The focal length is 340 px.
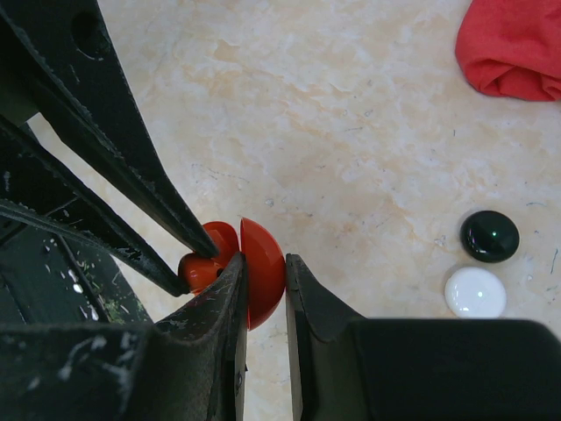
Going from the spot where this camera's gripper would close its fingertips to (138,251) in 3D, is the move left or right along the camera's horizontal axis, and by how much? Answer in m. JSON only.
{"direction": "left", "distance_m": 0.037}

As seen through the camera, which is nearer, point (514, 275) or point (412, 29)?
point (514, 275)

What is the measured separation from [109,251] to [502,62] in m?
0.39

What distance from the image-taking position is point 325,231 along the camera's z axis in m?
0.34

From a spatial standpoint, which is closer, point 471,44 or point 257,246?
point 257,246

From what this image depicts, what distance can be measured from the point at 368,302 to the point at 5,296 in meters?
0.37

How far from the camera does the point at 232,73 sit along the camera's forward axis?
40.5 centimetres

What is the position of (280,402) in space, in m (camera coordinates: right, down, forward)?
(0.000, 0.169, 0.305)

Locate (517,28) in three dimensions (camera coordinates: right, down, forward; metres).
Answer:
(0.233, -0.181, 0.334)

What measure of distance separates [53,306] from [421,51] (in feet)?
1.59

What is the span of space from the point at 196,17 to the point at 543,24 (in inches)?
14.87

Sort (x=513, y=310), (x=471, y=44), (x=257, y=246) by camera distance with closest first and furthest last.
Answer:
1. (x=257, y=246)
2. (x=513, y=310)
3. (x=471, y=44)

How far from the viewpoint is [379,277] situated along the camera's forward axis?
326mm

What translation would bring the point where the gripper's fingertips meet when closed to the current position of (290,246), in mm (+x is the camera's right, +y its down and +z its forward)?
(14, 13, 193)

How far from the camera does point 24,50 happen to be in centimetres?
6.7

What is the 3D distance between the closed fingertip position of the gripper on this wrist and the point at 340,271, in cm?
19.5

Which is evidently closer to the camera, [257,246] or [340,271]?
[257,246]

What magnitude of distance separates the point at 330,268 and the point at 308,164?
0.366 feet

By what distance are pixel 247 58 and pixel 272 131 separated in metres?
0.10

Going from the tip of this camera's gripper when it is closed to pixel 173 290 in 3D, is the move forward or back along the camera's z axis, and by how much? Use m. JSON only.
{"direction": "back", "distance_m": 0.033}

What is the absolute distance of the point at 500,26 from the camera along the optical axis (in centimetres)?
34.7

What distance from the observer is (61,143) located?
1.323 feet

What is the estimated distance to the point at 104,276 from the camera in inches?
14.53

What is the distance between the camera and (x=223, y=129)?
38.6 cm

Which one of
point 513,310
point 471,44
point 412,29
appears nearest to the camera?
point 513,310

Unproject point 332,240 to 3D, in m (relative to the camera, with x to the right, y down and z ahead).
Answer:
(0.052, 0.027, 0.340)

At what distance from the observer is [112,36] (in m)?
0.44
